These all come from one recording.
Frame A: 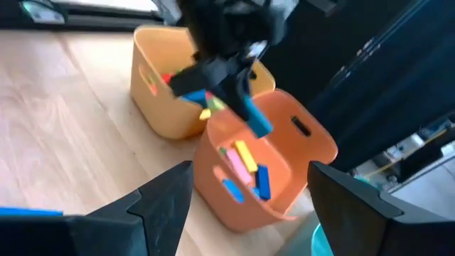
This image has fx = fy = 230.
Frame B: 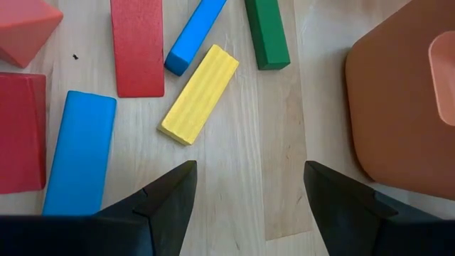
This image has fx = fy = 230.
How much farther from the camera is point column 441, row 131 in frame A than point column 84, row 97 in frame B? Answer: 203.4 cm
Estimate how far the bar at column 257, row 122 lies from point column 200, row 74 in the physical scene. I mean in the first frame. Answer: 12.9 cm
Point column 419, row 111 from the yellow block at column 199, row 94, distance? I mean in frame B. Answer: 15.6 cm
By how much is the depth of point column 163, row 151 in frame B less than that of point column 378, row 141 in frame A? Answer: 119.1 cm
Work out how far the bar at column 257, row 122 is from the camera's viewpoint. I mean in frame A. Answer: 31.2 cm
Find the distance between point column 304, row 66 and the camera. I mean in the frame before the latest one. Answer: 132.5 cm
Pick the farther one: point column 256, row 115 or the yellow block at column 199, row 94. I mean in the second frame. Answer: point column 256, row 115
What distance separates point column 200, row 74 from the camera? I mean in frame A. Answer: 20.9 cm
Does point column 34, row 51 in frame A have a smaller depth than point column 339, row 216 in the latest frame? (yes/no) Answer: no
